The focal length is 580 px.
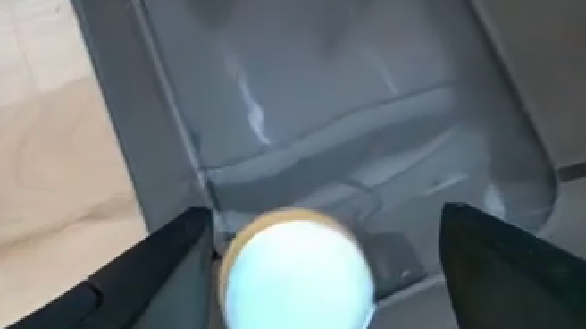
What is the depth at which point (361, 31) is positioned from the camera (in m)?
0.22

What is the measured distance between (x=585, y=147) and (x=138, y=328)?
0.648ft

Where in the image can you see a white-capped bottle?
(297,299)

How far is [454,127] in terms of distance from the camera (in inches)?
8.54

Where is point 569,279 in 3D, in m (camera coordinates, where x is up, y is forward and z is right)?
(-0.014, 0.075, 0.035)

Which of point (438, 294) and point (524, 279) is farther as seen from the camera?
point (438, 294)

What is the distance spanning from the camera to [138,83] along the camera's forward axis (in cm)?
21.5

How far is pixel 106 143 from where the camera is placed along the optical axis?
0.21 metres

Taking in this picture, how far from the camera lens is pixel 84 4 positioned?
0.22 meters

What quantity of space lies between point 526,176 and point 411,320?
0.220 feet

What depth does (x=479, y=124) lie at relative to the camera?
21.8 centimetres

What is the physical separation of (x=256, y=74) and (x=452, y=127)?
7.6cm

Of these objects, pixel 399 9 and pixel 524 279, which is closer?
pixel 524 279

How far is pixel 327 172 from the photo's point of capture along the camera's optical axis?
213 millimetres

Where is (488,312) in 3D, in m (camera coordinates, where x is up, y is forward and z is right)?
(-0.022, 0.089, 0.029)

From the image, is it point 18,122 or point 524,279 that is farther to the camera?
point 18,122

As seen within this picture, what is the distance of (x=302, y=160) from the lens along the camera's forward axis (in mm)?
214

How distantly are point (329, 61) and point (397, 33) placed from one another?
1.13 inches
